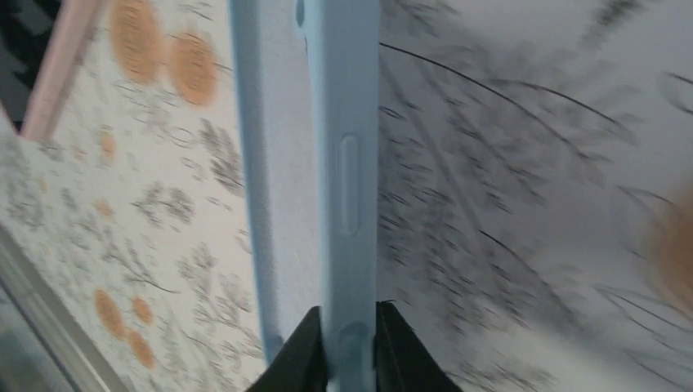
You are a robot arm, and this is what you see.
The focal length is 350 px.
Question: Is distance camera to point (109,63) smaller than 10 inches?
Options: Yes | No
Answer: Yes

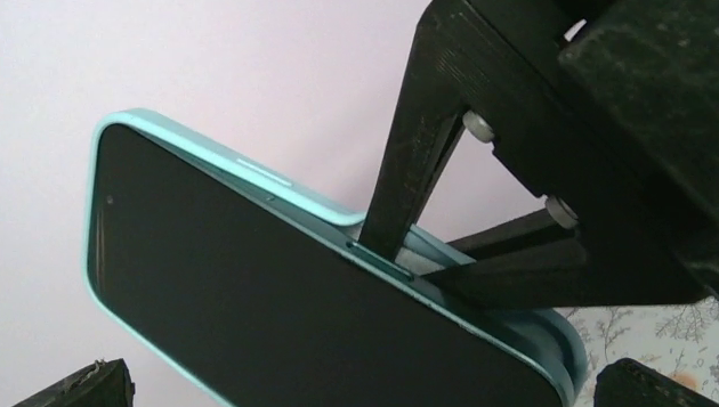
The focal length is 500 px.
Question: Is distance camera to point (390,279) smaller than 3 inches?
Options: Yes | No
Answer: No

